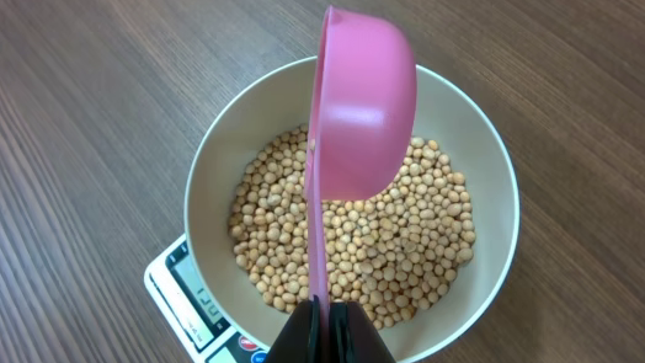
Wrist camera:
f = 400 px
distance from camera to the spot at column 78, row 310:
295 millimetres
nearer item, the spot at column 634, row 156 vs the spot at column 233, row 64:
the spot at column 634, row 156
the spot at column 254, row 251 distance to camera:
237 millimetres
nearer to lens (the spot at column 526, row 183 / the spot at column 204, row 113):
the spot at column 526, row 183
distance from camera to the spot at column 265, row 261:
237 millimetres
